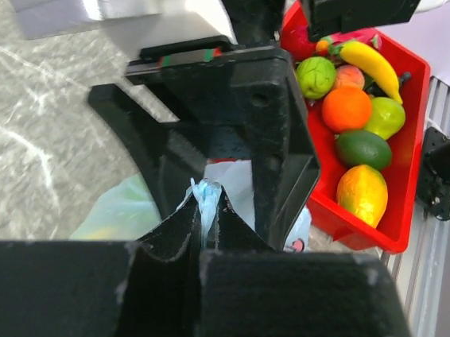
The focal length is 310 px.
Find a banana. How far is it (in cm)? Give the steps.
Position in the image: (355, 52)
Endpoints: (367, 73), (381, 55)
Span in pixels = √((381 - 367)² + (73 - 55)²) = 23 px
Physical span ≈ 3.7 cm
Depth = focal length · physical span / span in pixels = 310 · 3.7 / 23 = 49.9 cm
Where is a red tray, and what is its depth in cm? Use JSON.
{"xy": [338, 222], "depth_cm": 38.9}
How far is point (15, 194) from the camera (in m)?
0.34
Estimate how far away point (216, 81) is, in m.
0.14
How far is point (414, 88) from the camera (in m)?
0.58
